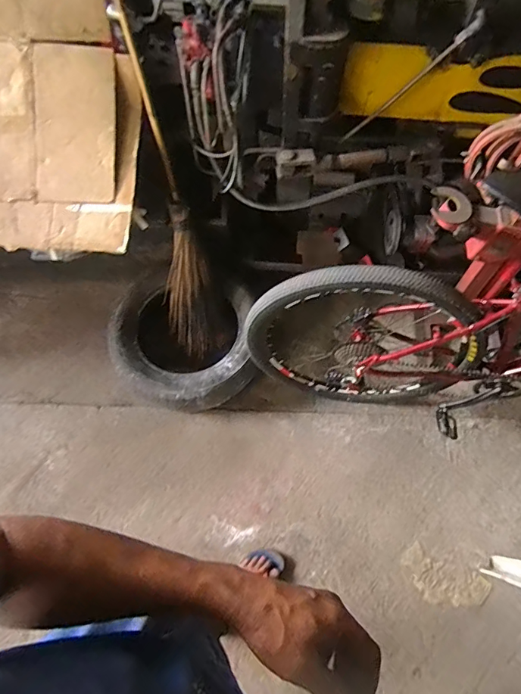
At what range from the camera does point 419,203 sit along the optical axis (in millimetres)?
1467

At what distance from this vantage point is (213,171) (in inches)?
50.81

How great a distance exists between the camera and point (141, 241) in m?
1.45

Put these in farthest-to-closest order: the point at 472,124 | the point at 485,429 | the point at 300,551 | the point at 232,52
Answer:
the point at 485,429
the point at 300,551
the point at 472,124
the point at 232,52

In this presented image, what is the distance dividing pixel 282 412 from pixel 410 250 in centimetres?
71.8

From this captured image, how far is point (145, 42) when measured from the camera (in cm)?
215.7

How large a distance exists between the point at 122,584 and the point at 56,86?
122.7 cm

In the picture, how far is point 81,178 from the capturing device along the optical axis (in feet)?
3.76

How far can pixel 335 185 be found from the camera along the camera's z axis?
137.9 cm

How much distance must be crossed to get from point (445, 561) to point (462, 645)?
201mm

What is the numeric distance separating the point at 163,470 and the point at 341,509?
56.9 centimetres

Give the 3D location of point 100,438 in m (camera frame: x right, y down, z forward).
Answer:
(-0.508, 0.289, 1.421)

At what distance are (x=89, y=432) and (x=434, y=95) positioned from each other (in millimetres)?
1422

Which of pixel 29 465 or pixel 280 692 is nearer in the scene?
pixel 280 692

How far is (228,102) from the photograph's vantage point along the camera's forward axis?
1045 mm

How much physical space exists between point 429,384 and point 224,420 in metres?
0.68

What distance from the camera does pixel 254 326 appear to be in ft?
3.74

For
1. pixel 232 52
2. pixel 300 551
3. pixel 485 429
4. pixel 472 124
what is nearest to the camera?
pixel 232 52

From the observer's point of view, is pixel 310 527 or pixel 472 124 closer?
pixel 472 124

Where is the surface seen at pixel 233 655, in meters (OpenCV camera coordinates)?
(-0.066, 0.808, 1.185)

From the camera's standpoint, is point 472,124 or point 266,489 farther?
point 266,489

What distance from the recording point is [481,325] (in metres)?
1.01

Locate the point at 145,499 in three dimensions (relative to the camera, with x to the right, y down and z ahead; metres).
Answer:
(-0.348, 0.462, 1.359)
